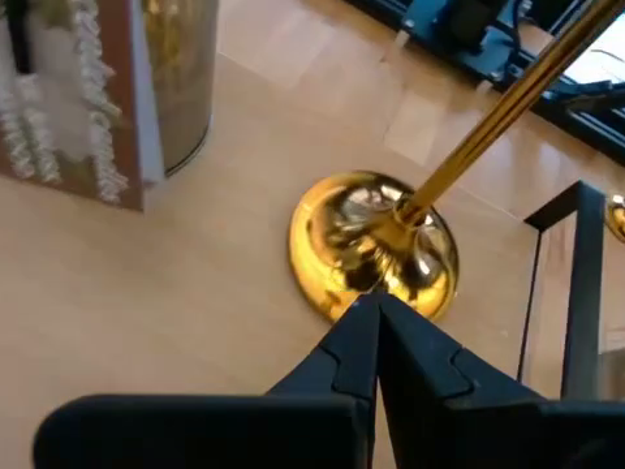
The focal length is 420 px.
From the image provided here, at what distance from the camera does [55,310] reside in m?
0.121

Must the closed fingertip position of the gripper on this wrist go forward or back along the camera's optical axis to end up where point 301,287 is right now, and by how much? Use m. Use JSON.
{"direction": "forward", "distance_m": 0.034}

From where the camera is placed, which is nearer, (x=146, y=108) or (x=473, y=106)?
(x=146, y=108)

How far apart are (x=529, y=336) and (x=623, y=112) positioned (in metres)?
0.494

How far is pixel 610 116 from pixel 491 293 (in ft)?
1.507

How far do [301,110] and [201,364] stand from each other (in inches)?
4.39

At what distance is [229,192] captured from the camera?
15.4cm

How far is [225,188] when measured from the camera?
154mm

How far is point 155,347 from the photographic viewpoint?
0.407 feet

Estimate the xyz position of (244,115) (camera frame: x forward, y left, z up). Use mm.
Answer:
(172, 27, 48)

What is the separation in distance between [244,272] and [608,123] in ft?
1.734

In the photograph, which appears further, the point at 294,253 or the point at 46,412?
the point at 294,253

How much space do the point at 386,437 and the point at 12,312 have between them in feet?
0.366

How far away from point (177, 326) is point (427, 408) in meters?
0.088

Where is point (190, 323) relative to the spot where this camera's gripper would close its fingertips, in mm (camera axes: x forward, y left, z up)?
(21, 53, -7)

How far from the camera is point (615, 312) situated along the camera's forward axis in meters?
0.376

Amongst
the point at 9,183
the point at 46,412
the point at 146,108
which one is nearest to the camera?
the point at 146,108

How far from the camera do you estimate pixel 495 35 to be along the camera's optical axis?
47.4cm

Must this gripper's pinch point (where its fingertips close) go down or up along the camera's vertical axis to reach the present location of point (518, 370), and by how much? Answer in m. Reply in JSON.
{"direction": "down", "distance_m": 0.030}

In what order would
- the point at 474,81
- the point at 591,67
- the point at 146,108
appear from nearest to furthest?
1. the point at 146,108
2. the point at 474,81
3. the point at 591,67

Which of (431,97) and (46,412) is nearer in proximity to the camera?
(46,412)

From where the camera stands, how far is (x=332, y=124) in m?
0.182

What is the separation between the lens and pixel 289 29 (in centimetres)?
42.6

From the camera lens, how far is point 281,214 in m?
0.156

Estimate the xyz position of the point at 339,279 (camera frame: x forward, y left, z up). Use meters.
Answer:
(0.140, -0.009, -0.015)

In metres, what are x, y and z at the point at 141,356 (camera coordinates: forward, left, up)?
(0.122, 0.049, -0.035)

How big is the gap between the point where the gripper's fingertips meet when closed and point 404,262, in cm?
4.0
